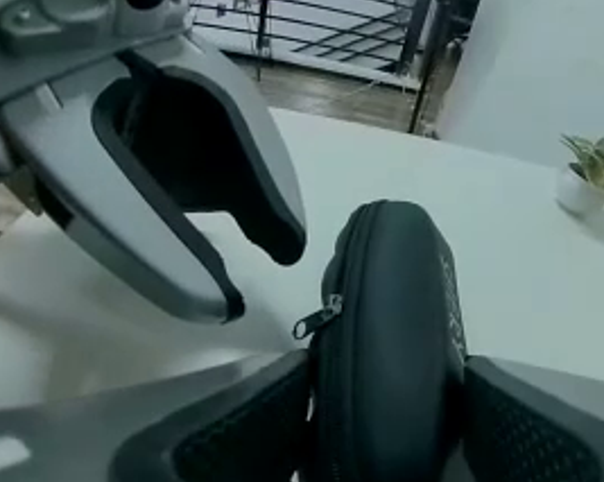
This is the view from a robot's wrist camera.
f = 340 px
Determine whether point (489,245) is positioned at a distance of less than 500 millimetres from the camera. Yes.
If you measured straight from point (519,3) to the case near (381,351) with a ruler, what would you get (millimetres)? 1693
So how far away from us is point (453,141) in this picture (millimetres)? 1738
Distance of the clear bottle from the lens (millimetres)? Not found.
